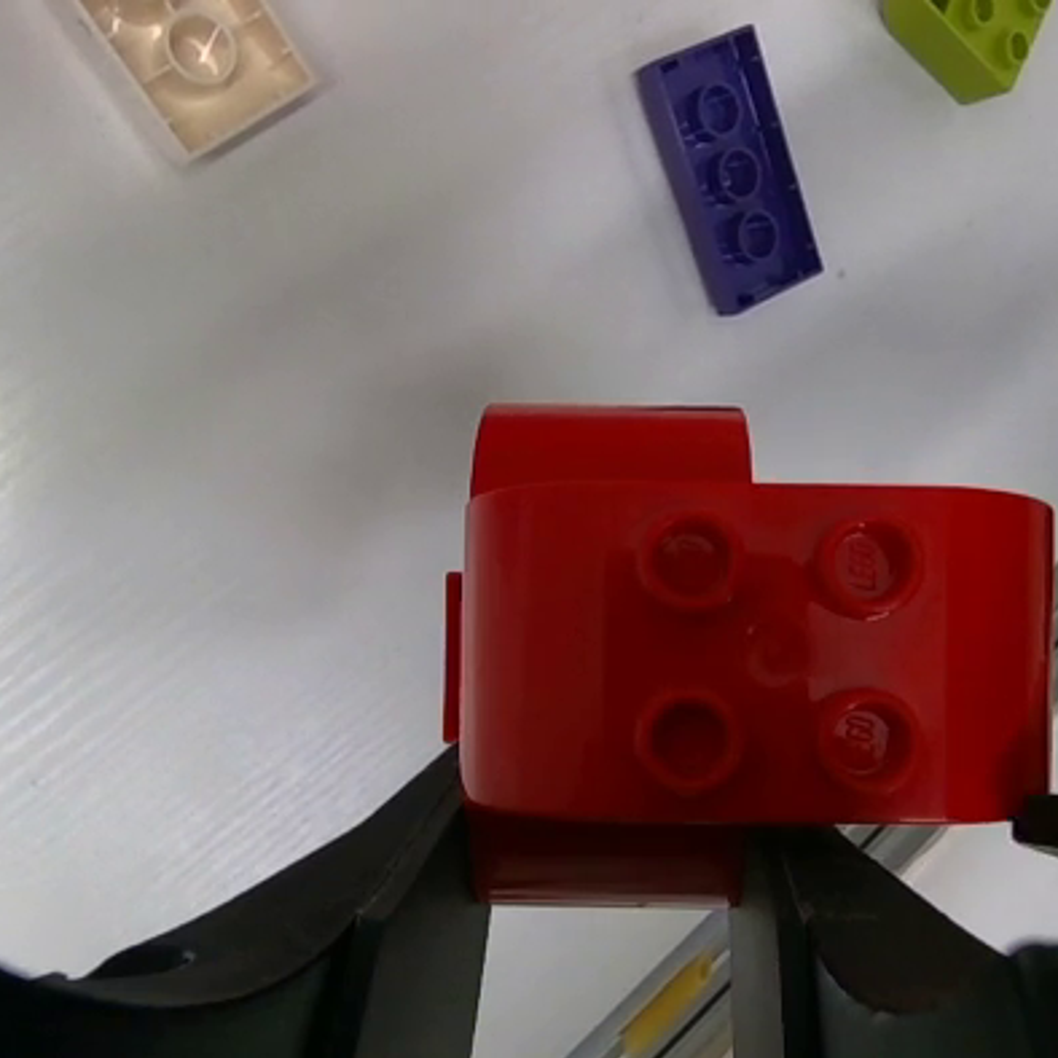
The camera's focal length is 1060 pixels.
- How long is the purple brick at <710, 106> from one end to the other?
- roughly 0.063m
- Give me the depth of the yellow-green brick at <973, 41>.
- roughly 0.288m
- What's the depth to the purple brick at <710, 106>?
- roughly 0.268m
